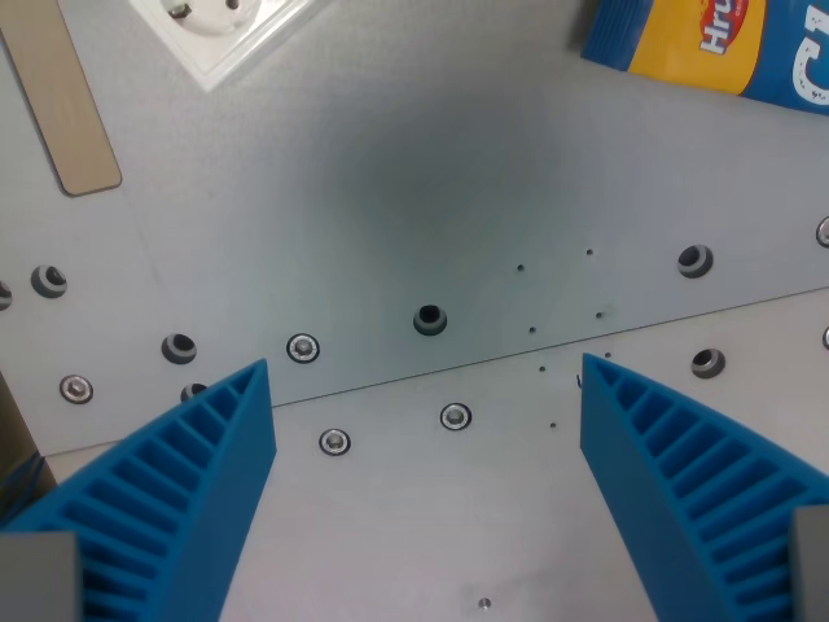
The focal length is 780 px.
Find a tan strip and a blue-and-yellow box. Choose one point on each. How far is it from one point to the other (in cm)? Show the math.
Tan strip: at (58, 96), depth ≈ 37.2 cm
Blue-and-yellow box: at (706, 46), depth ≈ 34.2 cm
Difference in the image plane ≈ 29.3 cm
Depth difference = 37.2 − 34.2 = 3.0 cm
Straight-line distance = √(difference in the image plane² + depth difference²) = √(29.3² + 3.0²) = 29.5 cm
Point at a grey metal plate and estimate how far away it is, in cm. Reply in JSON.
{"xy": [390, 195], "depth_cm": 39.5}
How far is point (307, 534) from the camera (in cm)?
47.8
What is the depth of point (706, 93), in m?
0.379
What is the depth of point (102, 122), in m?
0.378
